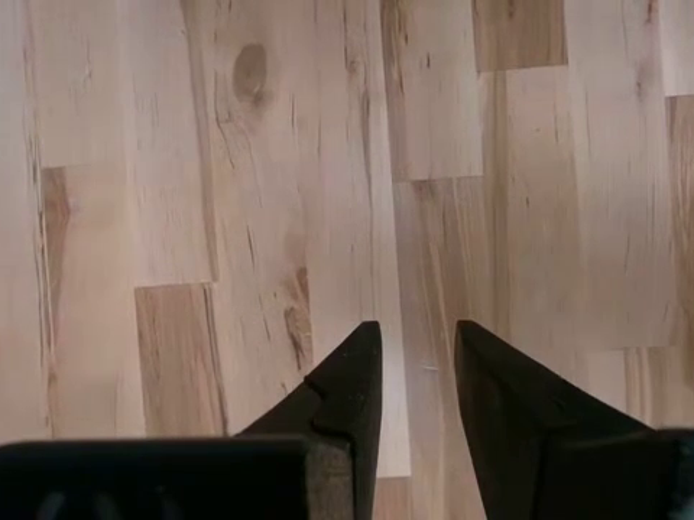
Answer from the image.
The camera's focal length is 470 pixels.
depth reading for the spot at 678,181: 21.2 cm
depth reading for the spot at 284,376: 23.3 cm
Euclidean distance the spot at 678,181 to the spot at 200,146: 23.2 cm
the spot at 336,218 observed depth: 23.0 cm
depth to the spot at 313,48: 23.1 cm
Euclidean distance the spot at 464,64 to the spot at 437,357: 14.2 cm
